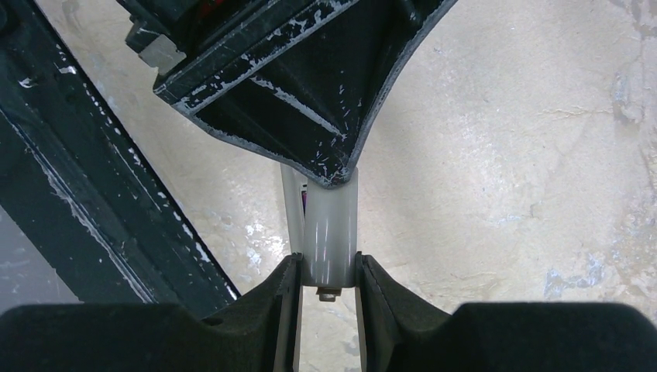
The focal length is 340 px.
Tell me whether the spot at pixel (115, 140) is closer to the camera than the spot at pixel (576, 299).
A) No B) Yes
B
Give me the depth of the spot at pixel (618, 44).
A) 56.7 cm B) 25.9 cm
B
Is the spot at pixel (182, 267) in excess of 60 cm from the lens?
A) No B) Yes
A
